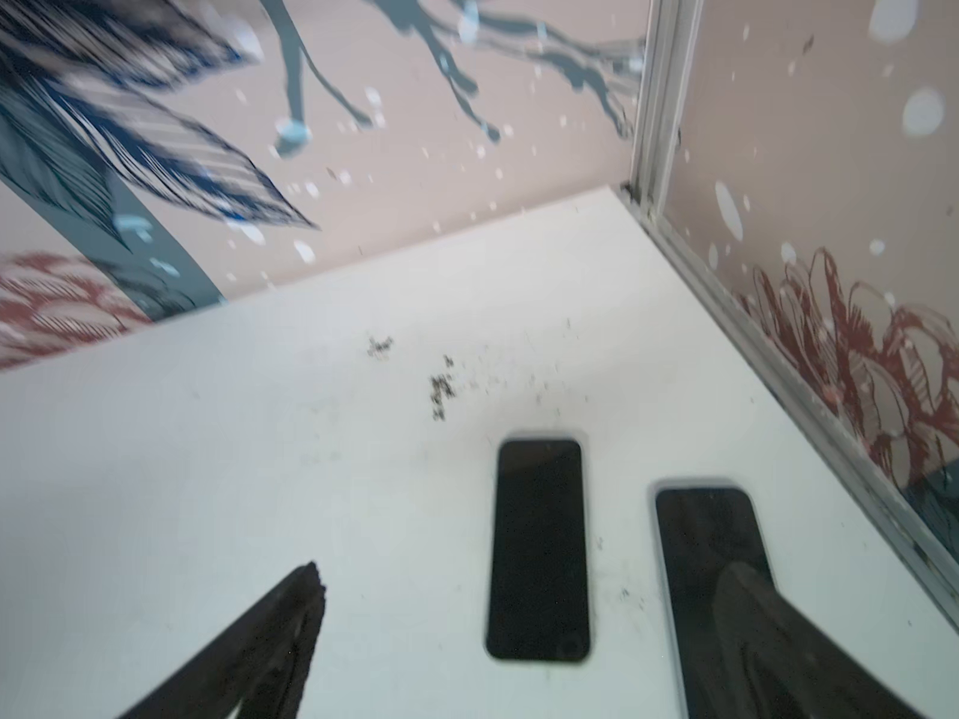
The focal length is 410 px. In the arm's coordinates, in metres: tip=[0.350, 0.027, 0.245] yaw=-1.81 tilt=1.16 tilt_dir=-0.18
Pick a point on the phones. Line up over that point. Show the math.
Phones: at (536, 547)
Where the gripper would land: (563, 665)
Gap right in the image ≈ -0.014 m
Gap up in the image ≈ 0.068 m
Image right, in the arm's axes = (cos(yaw), sin(yaw)) = (cos(-1.81), sin(-1.81)) = (-0.237, -0.972)
Image up, in the arm's axes = (-sin(yaw), cos(yaw)) = (0.972, -0.237)
Move = gap right × image right + gap up × image up = -0.014 × (-0.237, -0.972) + 0.068 × (0.972, -0.237) = (0.069, -0.003) m
Goal = tip + move = (0.350, 0.027) + (0.069, -0.003) = (0.419, 0.024) m
Distance to move = √(0.069² + (-0.003)²) = 0.069 m
Lined up before moving (within 0.02 m)? 0.069 ≥ 0.02, so no
